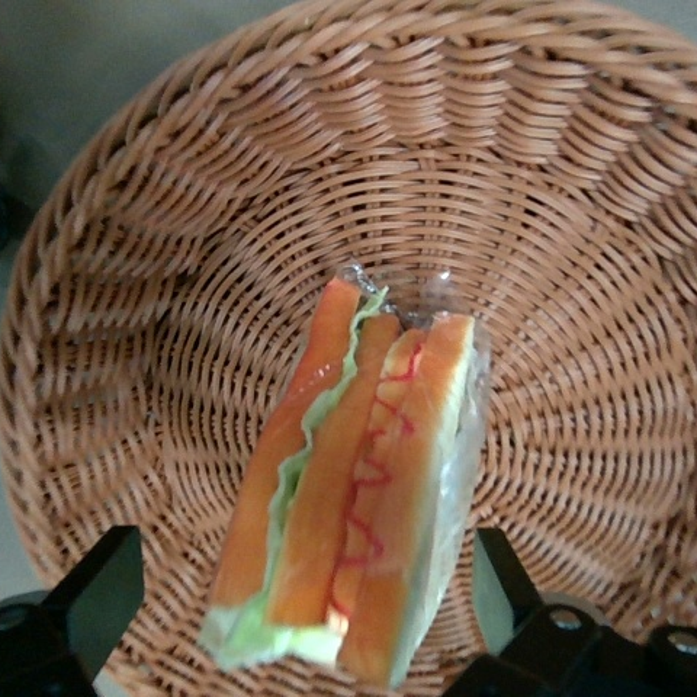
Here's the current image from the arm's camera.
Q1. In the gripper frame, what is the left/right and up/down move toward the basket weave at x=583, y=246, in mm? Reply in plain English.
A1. To center the basket weave at x=583, y=246 on the tool axis, the gripper moves 93mm to the right and 84mm up.

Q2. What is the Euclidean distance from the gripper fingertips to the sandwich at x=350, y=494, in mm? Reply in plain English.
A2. The Euclidean distance from the gripper fingertips to the sandwich at x=350, y=494 is 41mm.

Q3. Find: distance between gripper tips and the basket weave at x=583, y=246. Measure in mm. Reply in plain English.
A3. The gap between the jaw tips and the basket weave at x=583, y=246 is about 135mm.

